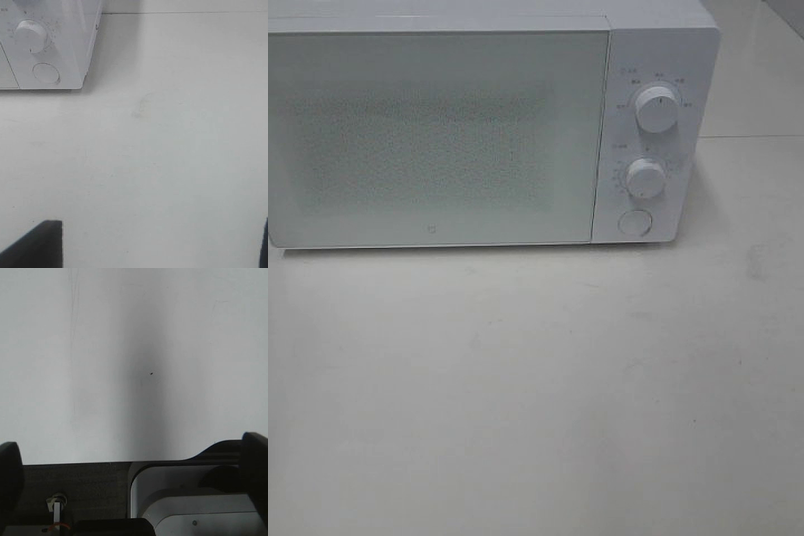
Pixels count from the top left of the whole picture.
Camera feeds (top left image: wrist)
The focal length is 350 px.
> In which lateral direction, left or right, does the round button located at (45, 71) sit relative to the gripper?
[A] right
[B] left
B
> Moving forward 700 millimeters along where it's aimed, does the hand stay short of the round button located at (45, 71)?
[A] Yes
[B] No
B
